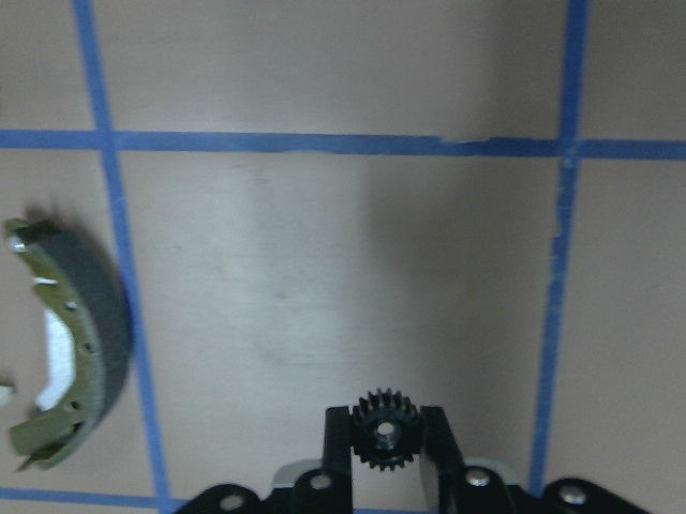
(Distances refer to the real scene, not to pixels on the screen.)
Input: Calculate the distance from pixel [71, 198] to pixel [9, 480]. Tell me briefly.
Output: 0.225m or so.
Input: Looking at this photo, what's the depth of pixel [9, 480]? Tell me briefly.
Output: Pixel [9, 480] sits about 0.352m away.
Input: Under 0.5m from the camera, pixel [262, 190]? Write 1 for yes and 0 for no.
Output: 1
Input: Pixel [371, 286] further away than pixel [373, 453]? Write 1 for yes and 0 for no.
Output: 1
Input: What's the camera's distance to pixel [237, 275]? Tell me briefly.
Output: Estimated at 0.279m.
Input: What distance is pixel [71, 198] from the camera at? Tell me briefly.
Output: It's about 0.275m away.
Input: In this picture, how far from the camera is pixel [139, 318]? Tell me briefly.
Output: 0.296m.
